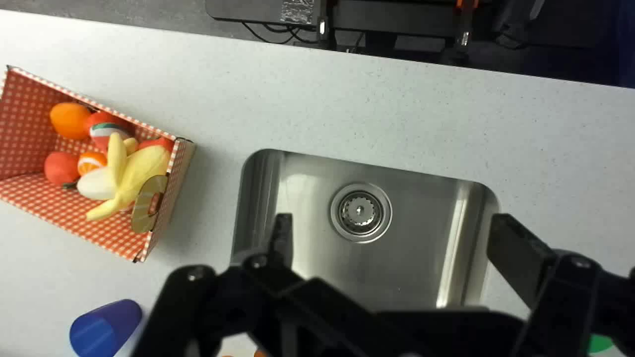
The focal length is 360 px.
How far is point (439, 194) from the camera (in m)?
0.66
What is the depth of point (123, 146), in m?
0.46
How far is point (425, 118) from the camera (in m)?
0.52
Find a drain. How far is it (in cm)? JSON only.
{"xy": [360, 205], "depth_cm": 71.4}
